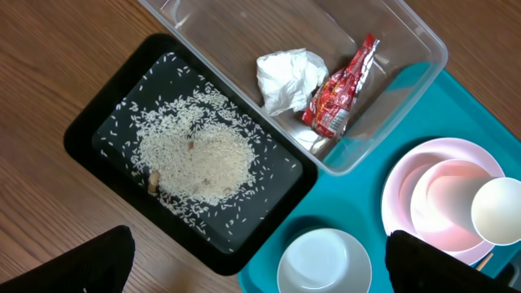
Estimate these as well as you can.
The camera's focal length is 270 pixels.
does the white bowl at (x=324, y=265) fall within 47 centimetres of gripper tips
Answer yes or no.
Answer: yes
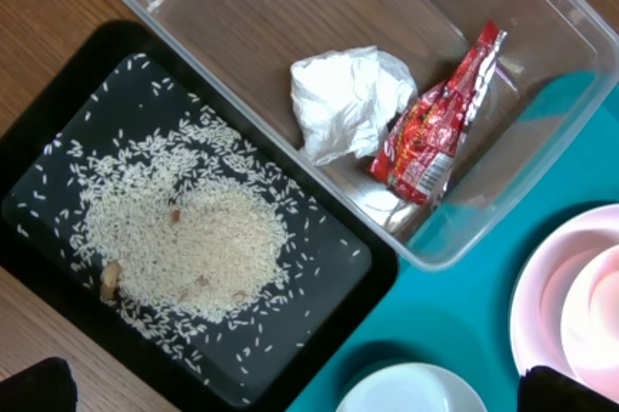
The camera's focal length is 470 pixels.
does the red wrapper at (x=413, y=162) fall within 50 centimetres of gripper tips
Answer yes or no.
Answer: yes
